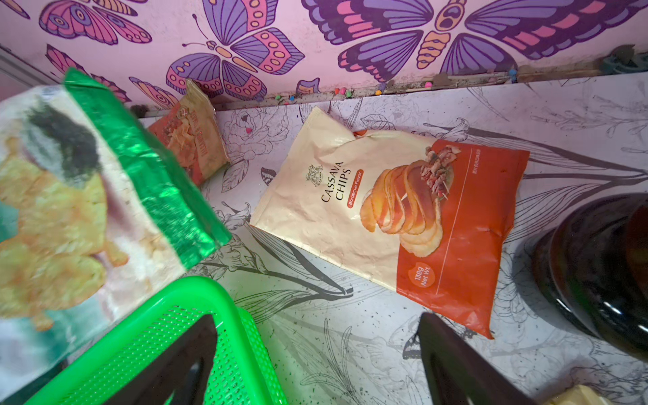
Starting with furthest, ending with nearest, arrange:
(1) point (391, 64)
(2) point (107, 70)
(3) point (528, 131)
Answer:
1. (2) point (107, 70)
2. (1) point (391, 64)
3. (3) point (528, 131)

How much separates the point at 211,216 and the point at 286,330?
183 millimetres

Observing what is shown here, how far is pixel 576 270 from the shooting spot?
0.159 m

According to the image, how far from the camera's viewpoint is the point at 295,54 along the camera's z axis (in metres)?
0.359

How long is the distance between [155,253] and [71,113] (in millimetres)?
119

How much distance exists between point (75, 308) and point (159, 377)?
0.504 feet

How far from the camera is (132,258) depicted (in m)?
0.166

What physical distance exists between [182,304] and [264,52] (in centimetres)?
35.3

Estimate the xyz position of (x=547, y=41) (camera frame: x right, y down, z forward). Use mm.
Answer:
(290, -186, 287)

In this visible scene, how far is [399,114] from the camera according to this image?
33.8cm

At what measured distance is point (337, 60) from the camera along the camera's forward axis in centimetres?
35.6

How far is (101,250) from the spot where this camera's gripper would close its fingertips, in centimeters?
17.2

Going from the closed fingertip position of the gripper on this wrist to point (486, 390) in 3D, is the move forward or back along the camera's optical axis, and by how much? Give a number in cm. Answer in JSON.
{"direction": "back", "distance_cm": 3.6}

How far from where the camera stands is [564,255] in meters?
0.166

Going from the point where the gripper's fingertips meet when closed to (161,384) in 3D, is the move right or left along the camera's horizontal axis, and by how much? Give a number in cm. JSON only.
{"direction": "left", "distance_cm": 4.5}

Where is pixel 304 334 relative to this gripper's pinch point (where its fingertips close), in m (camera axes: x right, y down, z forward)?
(-0.018, 0.105, 0.186)

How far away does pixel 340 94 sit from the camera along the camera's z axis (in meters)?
0.401

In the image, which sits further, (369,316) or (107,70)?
(107,70)

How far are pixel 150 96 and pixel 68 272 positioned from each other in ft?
1.571

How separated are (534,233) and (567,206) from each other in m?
0.044

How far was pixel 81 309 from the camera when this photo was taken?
15.7cm

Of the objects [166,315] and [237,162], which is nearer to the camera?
[166,315]

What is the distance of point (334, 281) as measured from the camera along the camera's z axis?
11.46 inches

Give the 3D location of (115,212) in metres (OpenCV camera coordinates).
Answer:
(-0.149, 0.010, 0.167)

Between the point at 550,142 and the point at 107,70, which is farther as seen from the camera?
the point at 107,70

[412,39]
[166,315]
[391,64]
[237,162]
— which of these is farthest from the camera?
[237,162]

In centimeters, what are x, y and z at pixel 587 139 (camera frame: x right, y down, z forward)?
(30.6, -6.2, 25.8)
